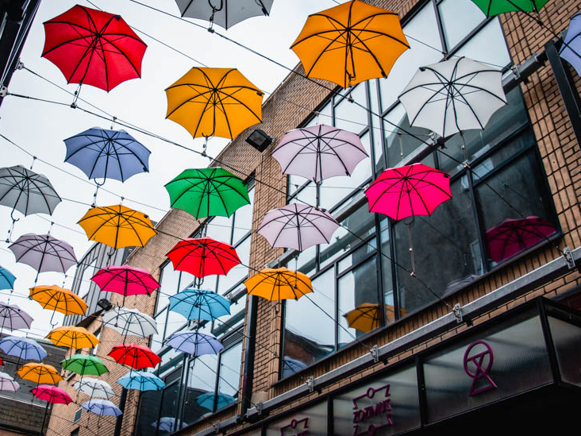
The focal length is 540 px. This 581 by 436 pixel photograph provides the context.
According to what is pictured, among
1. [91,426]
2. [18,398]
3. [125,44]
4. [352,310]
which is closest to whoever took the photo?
[125,44]

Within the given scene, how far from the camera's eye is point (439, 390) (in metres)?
7.00

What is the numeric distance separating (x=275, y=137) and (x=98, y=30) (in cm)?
761

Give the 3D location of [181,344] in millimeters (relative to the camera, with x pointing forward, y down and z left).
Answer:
(13686, 3184, 2755)

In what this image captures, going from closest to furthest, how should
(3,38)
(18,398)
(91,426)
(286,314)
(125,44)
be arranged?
(3,38), (125,44), (286,314), (91,426), (18,398)

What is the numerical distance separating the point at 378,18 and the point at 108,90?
463 centimetres

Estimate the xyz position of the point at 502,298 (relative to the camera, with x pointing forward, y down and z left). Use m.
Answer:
(7.34, 1.07, -2.83)

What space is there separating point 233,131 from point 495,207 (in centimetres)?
460

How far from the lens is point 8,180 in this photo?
12211 mm

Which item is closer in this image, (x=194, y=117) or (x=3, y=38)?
(x=3, y=38)

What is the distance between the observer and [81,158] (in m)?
11.2

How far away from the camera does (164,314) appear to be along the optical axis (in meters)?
18.8

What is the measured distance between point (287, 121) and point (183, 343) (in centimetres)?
664

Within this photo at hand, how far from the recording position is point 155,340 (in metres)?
17.8

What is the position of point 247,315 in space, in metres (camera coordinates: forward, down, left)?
(13.83, 2.48, 1.10)

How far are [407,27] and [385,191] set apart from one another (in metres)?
4.97

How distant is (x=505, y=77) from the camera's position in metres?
8.64

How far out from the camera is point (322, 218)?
1028cm

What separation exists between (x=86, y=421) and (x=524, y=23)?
20.1 m

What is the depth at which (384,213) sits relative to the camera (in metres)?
9.03

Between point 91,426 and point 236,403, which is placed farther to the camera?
point 91,426

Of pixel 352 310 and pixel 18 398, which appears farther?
pixel 18 398

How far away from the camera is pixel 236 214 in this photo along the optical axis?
55.0ft
